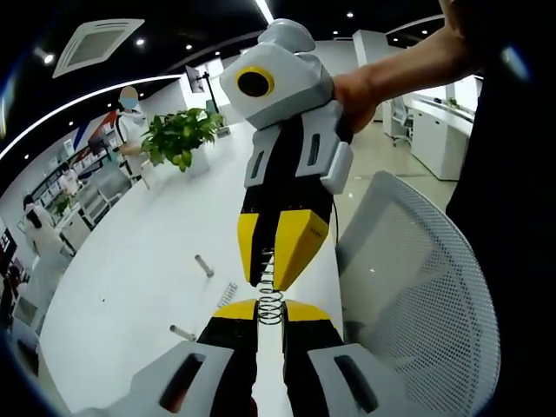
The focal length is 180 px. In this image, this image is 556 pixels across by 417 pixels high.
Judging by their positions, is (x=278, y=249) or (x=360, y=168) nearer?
(x=278, y=249)

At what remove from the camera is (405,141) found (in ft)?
8.329

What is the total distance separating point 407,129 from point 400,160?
0.972m

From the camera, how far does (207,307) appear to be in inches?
11.10

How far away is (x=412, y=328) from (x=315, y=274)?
18.6cm

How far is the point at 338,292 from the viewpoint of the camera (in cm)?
26.2

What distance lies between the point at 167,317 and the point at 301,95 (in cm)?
39.3

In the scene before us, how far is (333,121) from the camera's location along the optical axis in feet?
0.336

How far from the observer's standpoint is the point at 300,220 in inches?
3.77

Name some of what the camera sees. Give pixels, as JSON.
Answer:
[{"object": "mesh chair", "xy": [417, 287]}]

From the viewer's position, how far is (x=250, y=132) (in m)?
1.206

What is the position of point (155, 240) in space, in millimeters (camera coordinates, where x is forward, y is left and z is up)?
(465, 351, -70)

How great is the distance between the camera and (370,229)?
0.268m

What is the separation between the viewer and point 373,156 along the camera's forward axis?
7.348 ft

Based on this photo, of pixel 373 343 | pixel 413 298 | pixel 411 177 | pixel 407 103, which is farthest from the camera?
pixel 407 103

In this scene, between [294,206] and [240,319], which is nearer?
[240,319]

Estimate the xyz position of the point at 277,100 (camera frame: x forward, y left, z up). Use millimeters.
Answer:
(114, -3, 84)

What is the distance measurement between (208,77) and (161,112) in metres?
4.778
